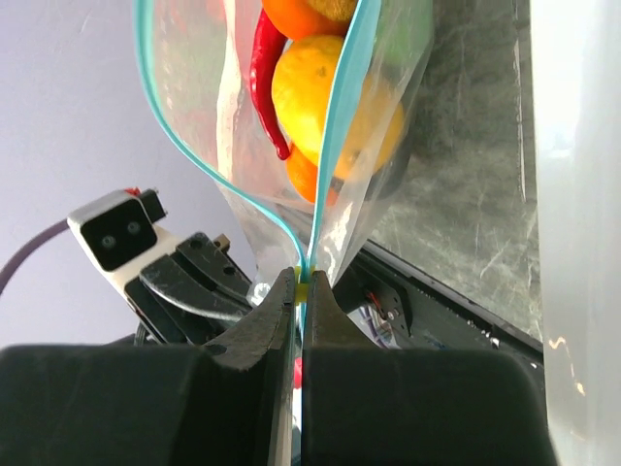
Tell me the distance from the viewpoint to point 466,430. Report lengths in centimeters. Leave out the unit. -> 3
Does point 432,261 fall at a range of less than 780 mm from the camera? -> Yes
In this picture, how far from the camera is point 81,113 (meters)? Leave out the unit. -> 0.56
